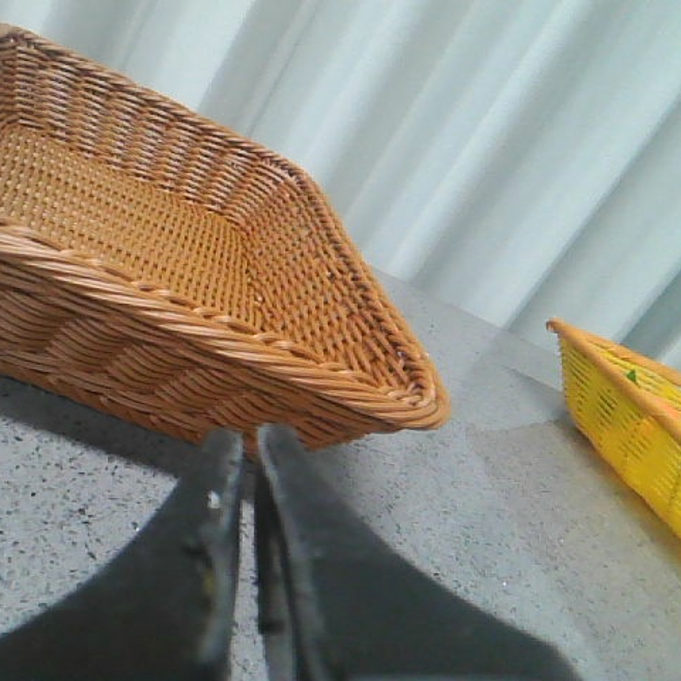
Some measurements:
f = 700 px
Question: What's the approach-axis offset to the yellow basket located at [636, 407] from the fingertips? Answer in cm. Answer in JSON.
Answer: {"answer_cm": 31.3}

Question: lateral delta fingertips to the brown basket located at [236, 290]
Answer in cm. Answer in JSON. Positive means right.
Answer: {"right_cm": -0.2}

Question: if the hand moves 60 centimetres straight ahead, does it still fall short of the brown basket located at [236, 290]
Answer in JSON.
Answer: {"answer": false}

